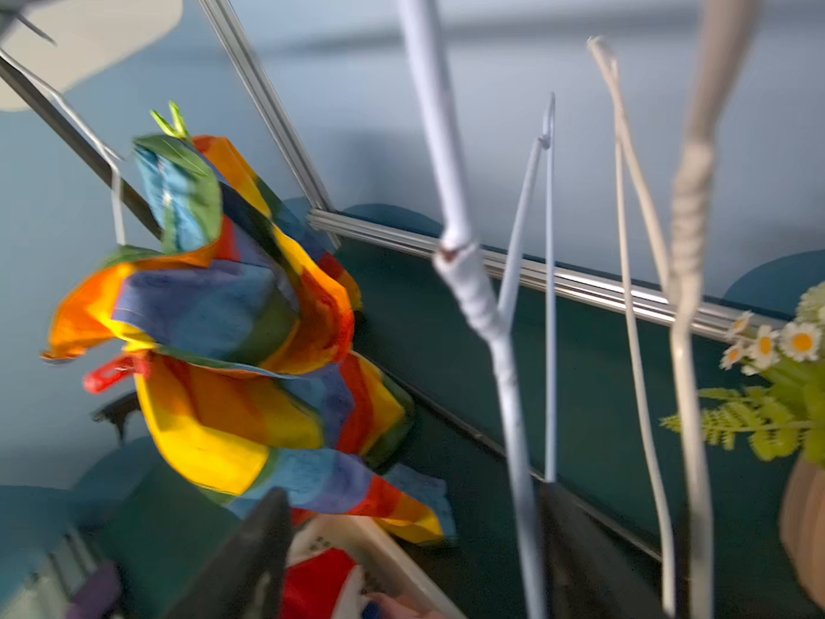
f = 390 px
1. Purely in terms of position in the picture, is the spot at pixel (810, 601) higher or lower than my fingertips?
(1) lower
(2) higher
1
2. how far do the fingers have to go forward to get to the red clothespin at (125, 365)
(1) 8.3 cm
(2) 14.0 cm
2
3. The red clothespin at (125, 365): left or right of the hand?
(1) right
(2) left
2
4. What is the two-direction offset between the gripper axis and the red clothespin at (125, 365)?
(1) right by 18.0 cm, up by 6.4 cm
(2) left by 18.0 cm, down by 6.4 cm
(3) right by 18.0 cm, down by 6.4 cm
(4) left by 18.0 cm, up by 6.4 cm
2
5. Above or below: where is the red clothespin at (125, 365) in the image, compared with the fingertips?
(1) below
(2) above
2
